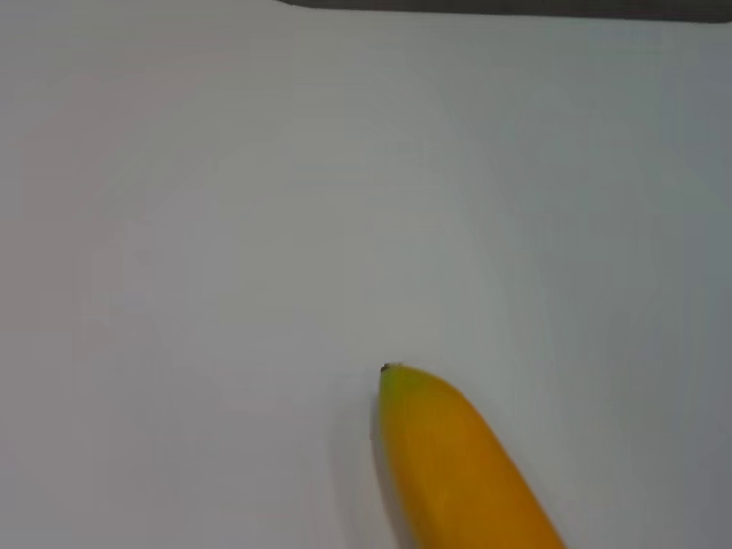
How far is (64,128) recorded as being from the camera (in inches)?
11.77

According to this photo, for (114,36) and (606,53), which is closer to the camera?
(114,36)

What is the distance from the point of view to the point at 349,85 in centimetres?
35.1

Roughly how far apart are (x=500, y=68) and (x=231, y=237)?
0.195 m

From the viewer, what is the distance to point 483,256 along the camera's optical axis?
28.0cm

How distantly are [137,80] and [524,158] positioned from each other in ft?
0.608

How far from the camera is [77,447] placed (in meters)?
0.201

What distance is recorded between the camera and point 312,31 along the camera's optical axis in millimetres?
380

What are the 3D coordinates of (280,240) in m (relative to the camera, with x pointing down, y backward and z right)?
(-0.013, -0.270, -0.033)

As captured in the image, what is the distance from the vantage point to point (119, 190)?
277mm

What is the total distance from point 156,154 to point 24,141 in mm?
53

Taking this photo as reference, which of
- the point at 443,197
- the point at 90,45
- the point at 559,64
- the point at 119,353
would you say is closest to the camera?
the point at 119,353

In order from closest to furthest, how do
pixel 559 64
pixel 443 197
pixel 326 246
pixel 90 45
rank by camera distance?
pixel 326 246
pixel 443 197
pixel 90 45
pixel 559 64

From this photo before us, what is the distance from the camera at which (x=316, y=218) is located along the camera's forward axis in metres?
0.282

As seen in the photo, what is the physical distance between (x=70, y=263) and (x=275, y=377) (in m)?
0.087

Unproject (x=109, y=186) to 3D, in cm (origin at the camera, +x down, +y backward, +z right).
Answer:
(-3.5, -27.8, -10.2)

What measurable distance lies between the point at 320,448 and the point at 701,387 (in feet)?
0.447

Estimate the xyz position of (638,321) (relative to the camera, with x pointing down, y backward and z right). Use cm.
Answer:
(1.8, -26.6, 10.2)

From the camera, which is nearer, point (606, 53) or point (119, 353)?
point (119, 353)

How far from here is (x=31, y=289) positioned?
0.238 m

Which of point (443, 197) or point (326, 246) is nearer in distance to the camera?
point (326, 246)

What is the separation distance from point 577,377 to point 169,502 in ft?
0.457

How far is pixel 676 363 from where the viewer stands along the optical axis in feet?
0.832
